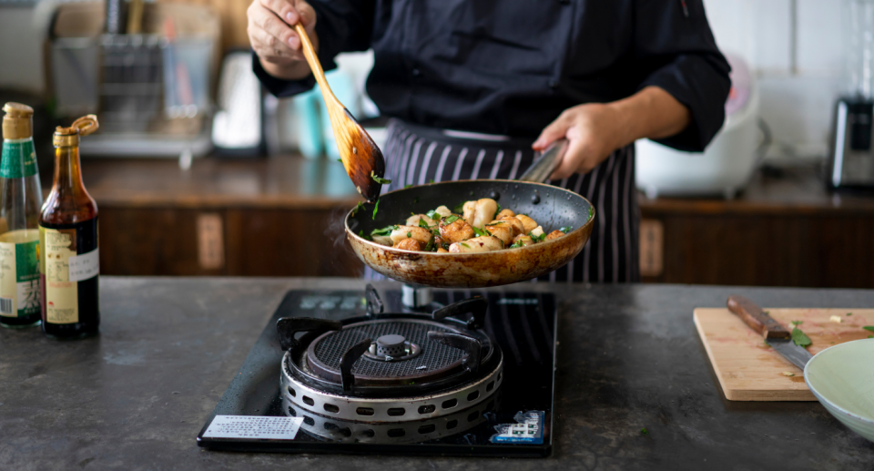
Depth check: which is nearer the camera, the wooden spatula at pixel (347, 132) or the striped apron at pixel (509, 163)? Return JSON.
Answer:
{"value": "wooden spatula"}
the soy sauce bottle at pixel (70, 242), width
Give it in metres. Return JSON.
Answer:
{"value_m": 0.060}
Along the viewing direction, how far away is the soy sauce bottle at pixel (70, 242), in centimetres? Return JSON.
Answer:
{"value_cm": 123.7}
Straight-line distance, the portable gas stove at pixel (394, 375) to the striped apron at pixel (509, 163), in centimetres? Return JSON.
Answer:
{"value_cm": 55.0}
